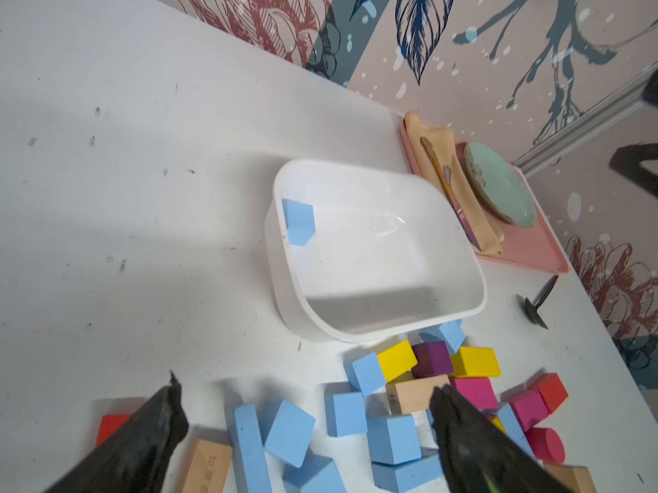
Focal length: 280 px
1. Of the statements the red block @ [549, 385] is nearer or the blue cube @ [346, 415] is nearer, regarding closeness to the lens, which one is an error?
the red block is nearer
2. Moving at the same steady speed straight from the camera, which could the gripper reach last, the red block @ [549, 385] or the plain wooden block @ [211, 456]?
the red block
3. If I tell someone standing where the camera is to look left of the plain wooden block @ [211, 456] to find the blue cube @ [346, 415], is that correct advice?
no
4. From the camera's view, can you rule out the red block @ [549, 385] being to the right of the plain wooden block @ [211, 456]?
no
5. Dragging the red block @ [549, 385] to the right in the image: away from the centre or toward the centre?
away from the centre
